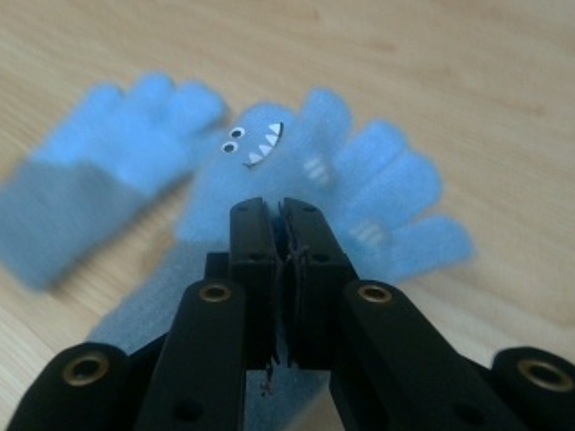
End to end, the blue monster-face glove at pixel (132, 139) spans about 5.1 inches.
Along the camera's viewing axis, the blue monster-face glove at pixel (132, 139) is 7.5 inches out.
